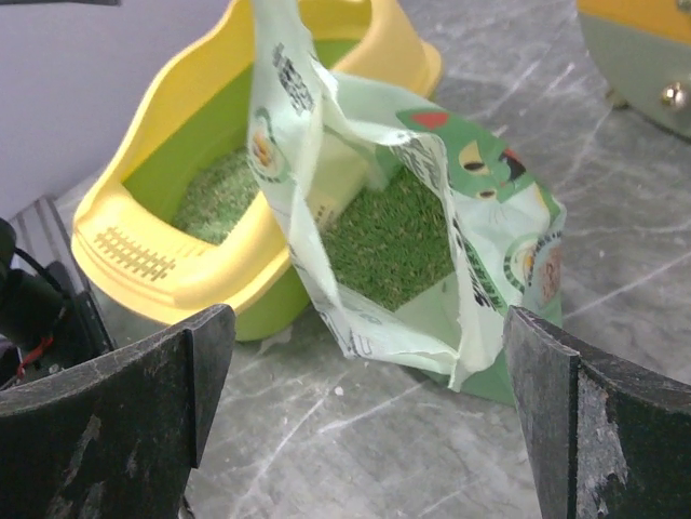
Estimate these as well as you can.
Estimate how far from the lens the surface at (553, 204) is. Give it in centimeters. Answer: Roughly 27.0 cm
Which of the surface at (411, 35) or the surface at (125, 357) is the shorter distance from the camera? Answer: The surface at (125, 357)
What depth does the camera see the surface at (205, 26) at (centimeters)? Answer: Roughly 75.6 cm
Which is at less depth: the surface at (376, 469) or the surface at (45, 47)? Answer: The surface at (376, 469)
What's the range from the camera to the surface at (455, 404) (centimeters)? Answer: Roughly 31.9 cm
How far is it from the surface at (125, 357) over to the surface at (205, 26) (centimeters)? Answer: Roughly 77.5 cm
